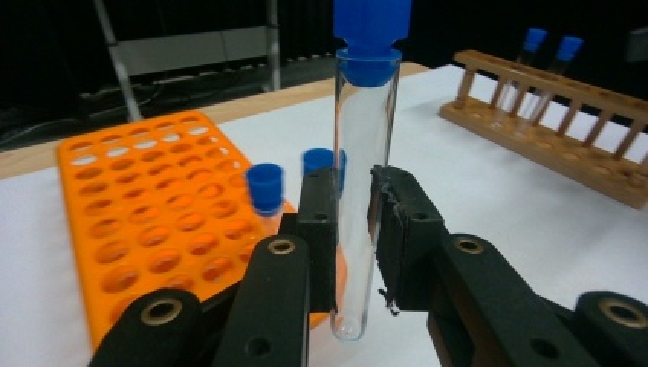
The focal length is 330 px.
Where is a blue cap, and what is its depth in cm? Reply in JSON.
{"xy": [263, 175], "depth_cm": 14.0}
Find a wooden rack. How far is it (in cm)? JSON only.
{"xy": [599, 168], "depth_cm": 35.1}
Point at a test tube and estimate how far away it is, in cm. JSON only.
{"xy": [537, 34], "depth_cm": 35.4}
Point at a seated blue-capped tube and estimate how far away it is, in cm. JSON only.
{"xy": [370, 20], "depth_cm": 5.5}
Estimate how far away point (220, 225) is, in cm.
20.9
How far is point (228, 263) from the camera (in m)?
0.187
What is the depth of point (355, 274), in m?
0.088
